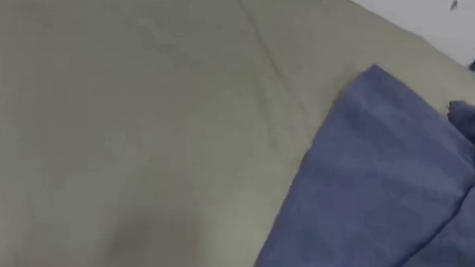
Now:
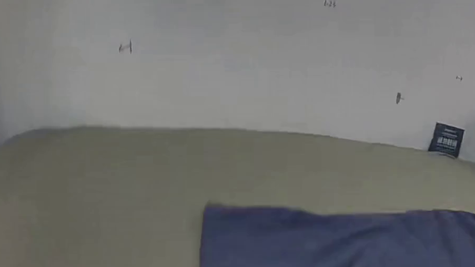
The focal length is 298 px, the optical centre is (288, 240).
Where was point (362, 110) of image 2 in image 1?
[413, 1]
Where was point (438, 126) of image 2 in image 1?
out of view
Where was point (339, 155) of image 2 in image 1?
[378, 24]
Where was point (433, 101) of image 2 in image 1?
out of view
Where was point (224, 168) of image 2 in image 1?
out of view
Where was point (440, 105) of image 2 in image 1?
out of view
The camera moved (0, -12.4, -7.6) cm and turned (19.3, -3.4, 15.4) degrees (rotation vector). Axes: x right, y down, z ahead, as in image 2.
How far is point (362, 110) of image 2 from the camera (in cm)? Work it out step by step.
Same point in image 1: (413, 1)
Lens distortion: too large to triangulate
Estimated depth ≈ 102.4 cm
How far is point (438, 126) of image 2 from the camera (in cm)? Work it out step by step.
Same point in image 1: out of view, so can't triangulate
Estimated depth ≈ 111.6 cm
